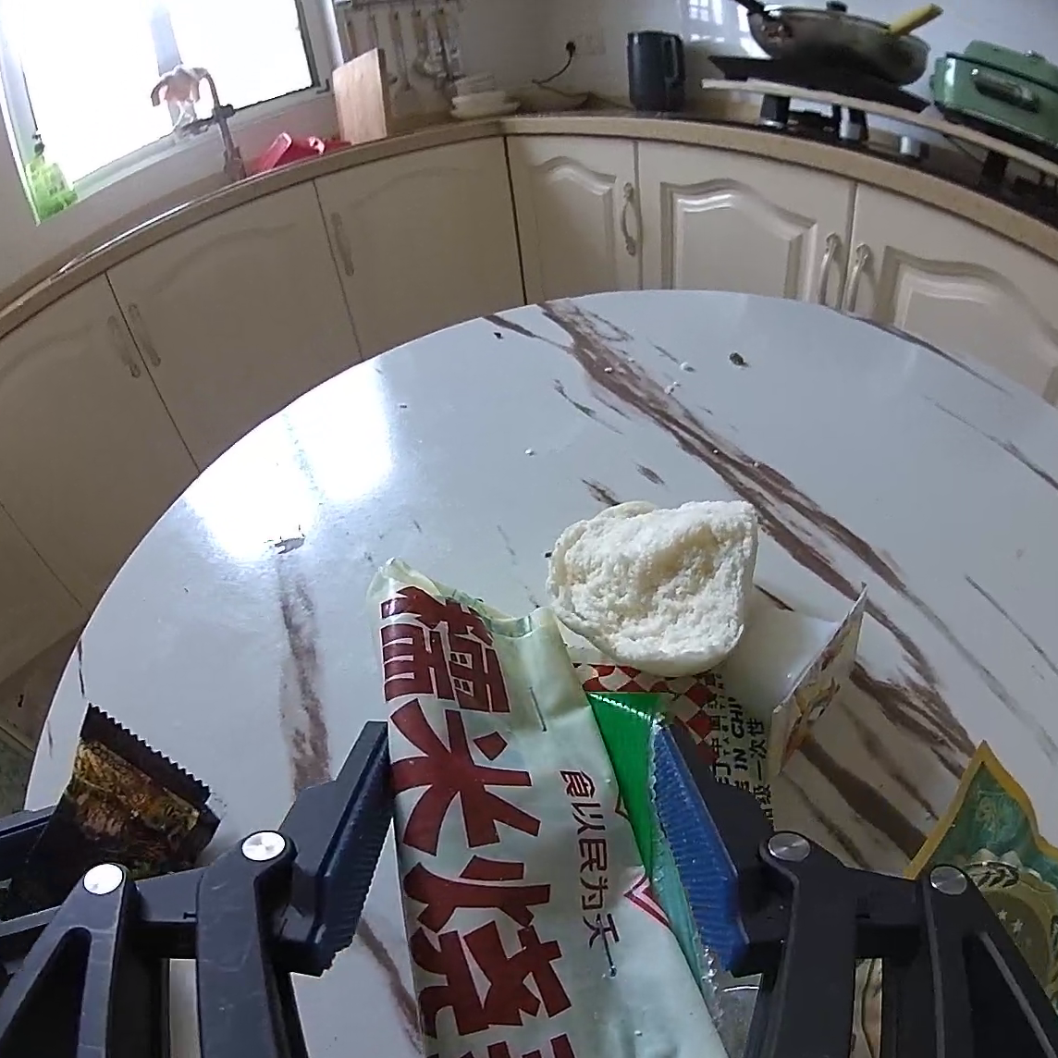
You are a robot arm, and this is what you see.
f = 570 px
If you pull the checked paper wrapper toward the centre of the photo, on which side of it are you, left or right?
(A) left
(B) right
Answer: (A)
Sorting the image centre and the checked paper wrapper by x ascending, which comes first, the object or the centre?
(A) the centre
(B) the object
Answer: (A)
